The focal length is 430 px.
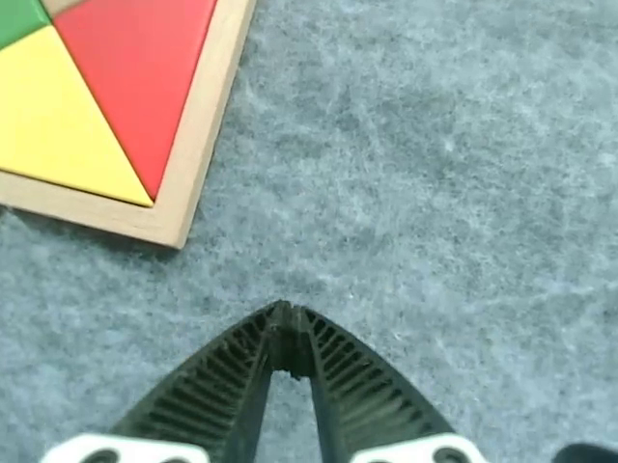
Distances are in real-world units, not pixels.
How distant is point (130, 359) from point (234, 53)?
0.10 m

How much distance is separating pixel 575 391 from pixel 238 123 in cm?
13.4

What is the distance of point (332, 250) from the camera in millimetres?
138

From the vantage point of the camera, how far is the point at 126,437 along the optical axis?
0.250 feet

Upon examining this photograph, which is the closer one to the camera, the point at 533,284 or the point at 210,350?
the point at 210,350

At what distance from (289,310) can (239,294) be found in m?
0.02

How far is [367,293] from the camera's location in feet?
0.45

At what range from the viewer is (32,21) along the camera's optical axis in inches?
5.37

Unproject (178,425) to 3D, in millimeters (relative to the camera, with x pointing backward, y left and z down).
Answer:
(-81, 26, 36)

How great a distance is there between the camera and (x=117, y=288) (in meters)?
0.13

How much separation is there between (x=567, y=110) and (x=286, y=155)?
0.09m

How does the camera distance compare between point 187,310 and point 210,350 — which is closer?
point 210,350

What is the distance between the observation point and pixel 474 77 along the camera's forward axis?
0.479 feet

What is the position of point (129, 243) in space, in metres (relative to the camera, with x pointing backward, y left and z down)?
(-0.136, 0.059, 0.004)

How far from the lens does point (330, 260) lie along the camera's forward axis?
13.7cm

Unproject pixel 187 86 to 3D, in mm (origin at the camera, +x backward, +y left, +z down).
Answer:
(-135, 41, -45)

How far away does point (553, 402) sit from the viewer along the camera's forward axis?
0.430 feet

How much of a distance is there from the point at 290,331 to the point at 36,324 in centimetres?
8.0

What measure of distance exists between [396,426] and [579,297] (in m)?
0.09

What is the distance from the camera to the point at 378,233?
0.456 ft
